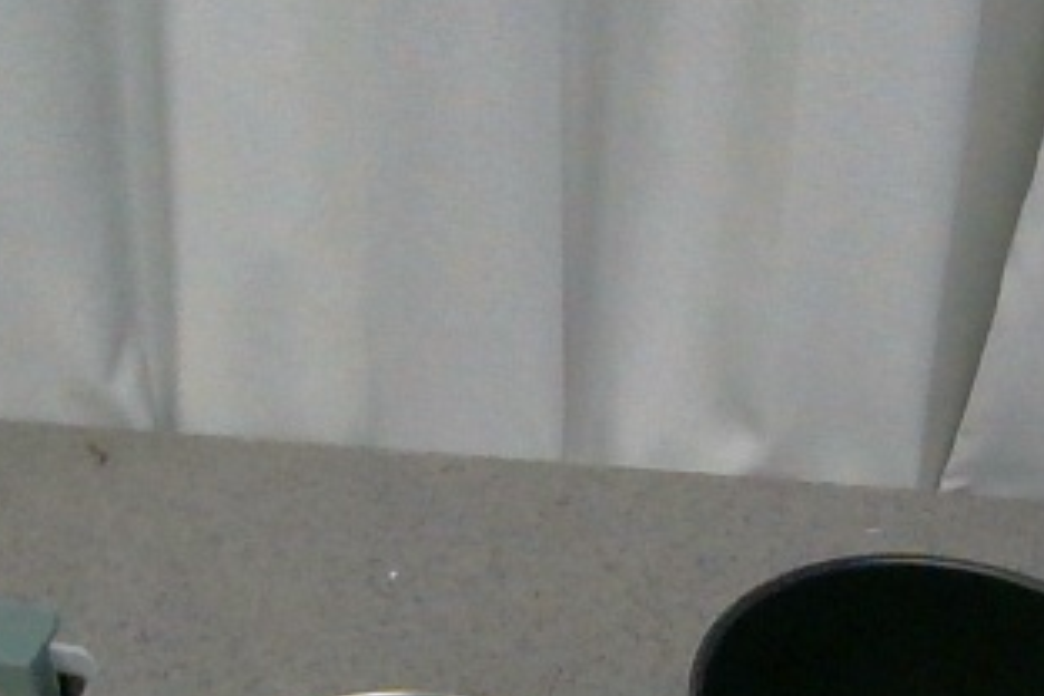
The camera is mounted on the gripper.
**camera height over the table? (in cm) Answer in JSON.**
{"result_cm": 35.7}

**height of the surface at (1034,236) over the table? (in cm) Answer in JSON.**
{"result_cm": 15.1}

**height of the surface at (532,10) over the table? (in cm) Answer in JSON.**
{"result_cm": 23.0}

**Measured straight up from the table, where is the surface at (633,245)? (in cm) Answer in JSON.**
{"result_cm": 12.0}

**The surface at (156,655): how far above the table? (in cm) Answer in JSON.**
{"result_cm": 0.0}

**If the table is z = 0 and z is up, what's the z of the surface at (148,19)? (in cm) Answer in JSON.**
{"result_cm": 21.2}

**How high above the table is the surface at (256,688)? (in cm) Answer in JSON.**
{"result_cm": 0.0}

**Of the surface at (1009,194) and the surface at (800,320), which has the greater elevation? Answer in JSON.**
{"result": "surface at (1009,194)"}

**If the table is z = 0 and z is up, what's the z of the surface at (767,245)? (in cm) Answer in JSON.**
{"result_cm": 12.8}

